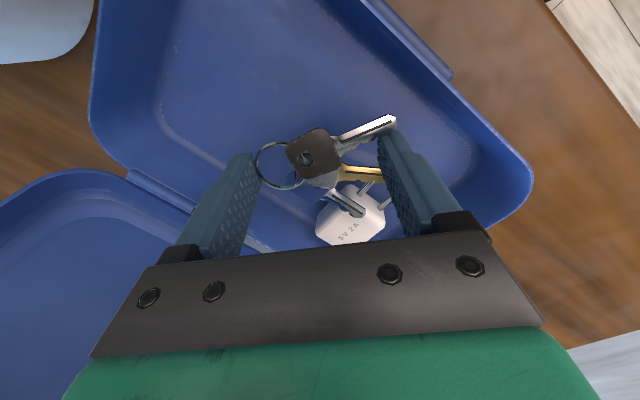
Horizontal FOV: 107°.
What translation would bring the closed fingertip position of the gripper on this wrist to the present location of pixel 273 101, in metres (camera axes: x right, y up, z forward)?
(-0.027, 0.040, 0.028)

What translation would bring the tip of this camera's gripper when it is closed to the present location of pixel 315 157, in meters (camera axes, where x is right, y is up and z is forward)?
(0.000, -0.001, -0.008)

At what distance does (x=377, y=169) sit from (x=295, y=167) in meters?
0.04

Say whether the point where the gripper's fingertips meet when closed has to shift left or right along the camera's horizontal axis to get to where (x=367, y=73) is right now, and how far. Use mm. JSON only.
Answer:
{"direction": "right", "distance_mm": 28}

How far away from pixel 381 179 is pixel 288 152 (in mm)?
49

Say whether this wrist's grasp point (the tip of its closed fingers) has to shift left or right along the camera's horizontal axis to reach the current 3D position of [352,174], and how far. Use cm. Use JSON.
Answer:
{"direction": "right", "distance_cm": 1.8}

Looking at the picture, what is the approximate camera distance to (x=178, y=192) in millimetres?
148

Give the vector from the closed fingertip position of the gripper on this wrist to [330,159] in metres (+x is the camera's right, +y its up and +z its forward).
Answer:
(0.007, -0.002, -0.007)

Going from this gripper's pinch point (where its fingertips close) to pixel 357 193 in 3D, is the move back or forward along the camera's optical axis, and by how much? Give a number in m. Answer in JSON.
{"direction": "forward", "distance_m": 0.044}

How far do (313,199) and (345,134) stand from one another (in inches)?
1.68

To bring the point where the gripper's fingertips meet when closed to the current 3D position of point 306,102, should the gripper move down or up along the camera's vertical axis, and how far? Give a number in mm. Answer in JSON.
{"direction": "up", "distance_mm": 38}

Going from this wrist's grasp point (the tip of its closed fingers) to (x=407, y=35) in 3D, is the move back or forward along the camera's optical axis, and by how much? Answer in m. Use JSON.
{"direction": "back", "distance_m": 0.029}

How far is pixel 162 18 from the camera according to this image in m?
0.12

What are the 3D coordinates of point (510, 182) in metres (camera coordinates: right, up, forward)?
(0.104, 0.010, 0.131)

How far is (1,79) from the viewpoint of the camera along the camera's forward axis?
0.16 meters

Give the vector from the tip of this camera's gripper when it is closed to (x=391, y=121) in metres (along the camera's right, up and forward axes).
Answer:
(0.032, 0.012, -0.018)

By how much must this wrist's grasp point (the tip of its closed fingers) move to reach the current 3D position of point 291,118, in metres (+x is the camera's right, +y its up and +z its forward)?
(-0.016, 0.031, 0.032)

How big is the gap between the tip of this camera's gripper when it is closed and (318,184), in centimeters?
1.4

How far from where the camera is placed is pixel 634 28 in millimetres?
681

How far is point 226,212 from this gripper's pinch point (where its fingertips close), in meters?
0.05
